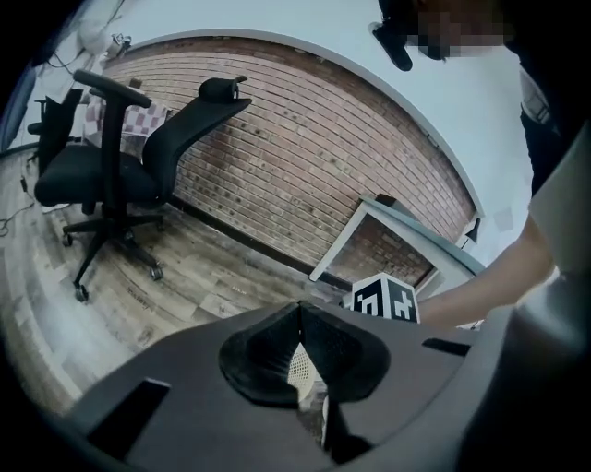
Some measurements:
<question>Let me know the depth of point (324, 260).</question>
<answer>The depth is 1.065 m.</answer>
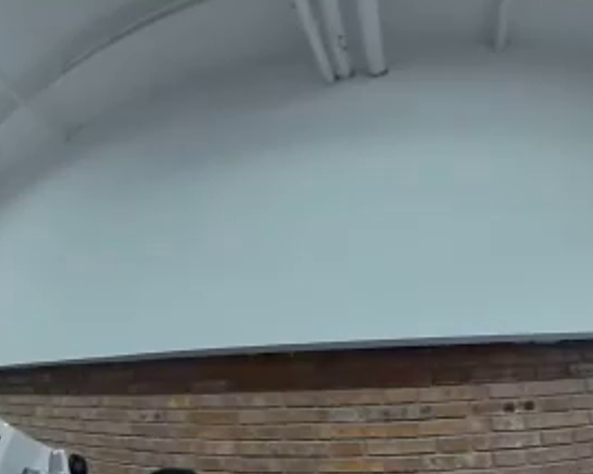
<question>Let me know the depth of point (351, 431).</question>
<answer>The depth is 0.995 m.</answer>
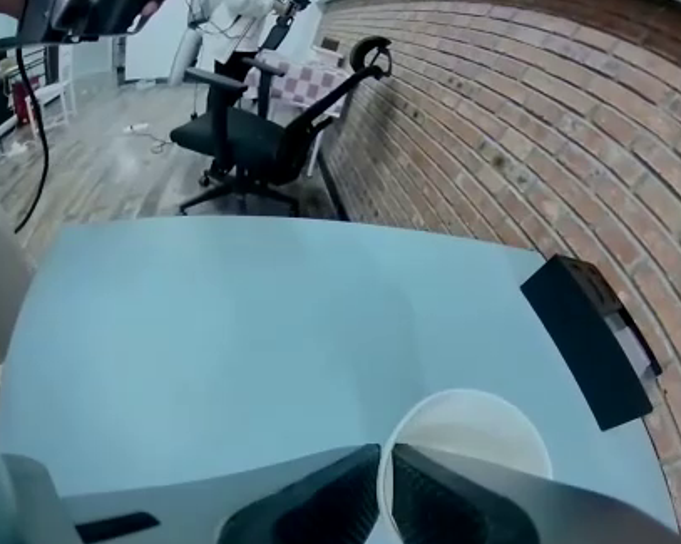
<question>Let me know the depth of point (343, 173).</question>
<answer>The depth is 1.683 m.</answer>
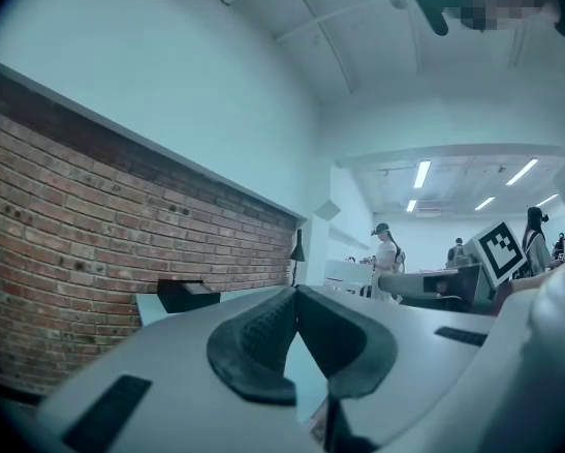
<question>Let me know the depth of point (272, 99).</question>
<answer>The depth is 1.052 m.</answer>
